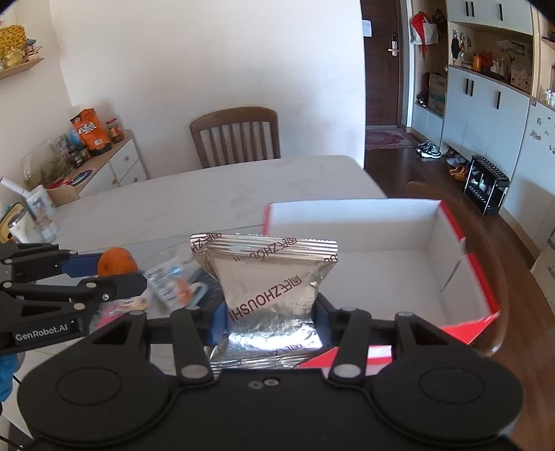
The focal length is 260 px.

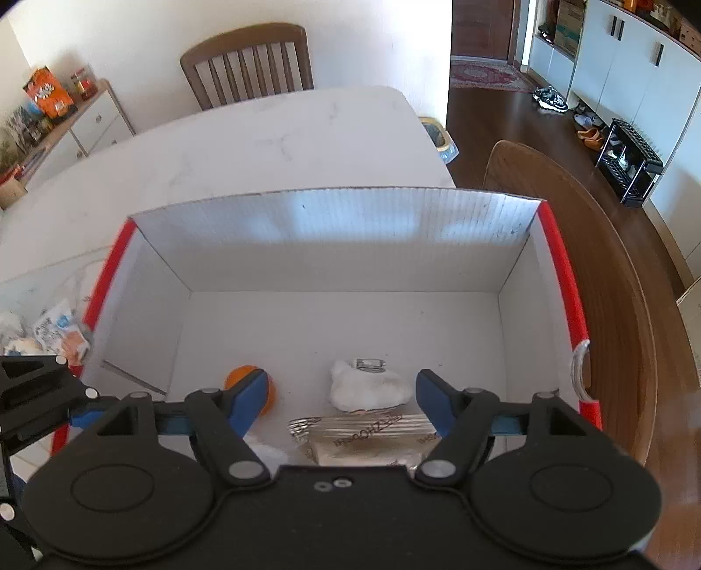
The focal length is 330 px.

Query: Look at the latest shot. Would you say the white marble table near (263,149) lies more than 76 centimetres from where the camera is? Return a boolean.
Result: False
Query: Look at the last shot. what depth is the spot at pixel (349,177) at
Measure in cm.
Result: 31.3 centimetres.
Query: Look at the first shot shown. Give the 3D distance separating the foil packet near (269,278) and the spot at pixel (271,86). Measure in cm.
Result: 111.4 centimetres.
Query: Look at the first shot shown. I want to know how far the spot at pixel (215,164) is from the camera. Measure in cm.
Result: 120.2 centimetres.
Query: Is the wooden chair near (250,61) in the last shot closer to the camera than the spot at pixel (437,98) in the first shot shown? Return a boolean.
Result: True
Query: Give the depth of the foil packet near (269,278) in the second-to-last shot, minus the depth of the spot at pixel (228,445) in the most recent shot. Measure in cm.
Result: 5.6 centimetres.
